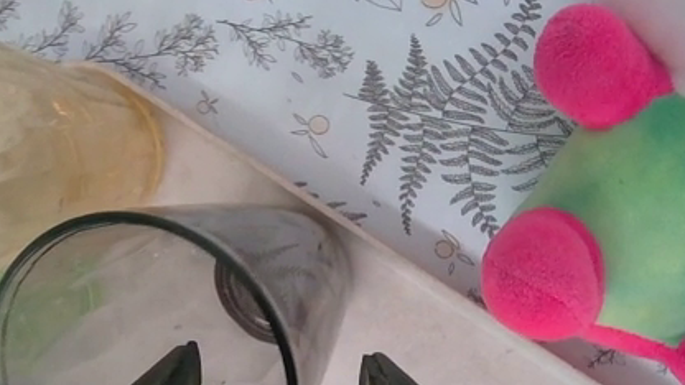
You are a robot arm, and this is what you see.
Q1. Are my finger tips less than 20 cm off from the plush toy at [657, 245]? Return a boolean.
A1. true

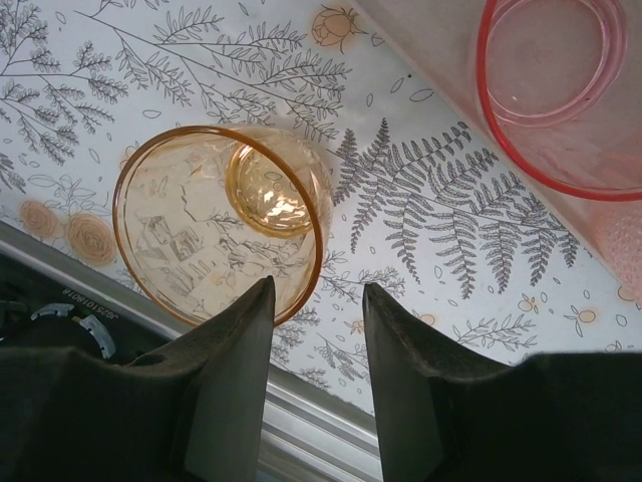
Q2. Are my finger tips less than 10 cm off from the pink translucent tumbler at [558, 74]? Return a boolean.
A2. false

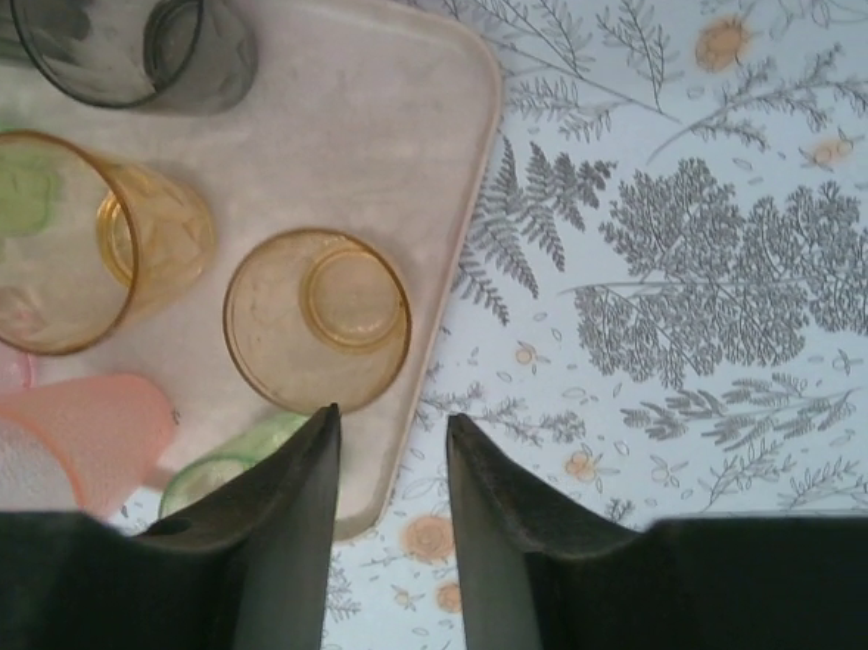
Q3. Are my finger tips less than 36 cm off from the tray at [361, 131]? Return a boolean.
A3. true

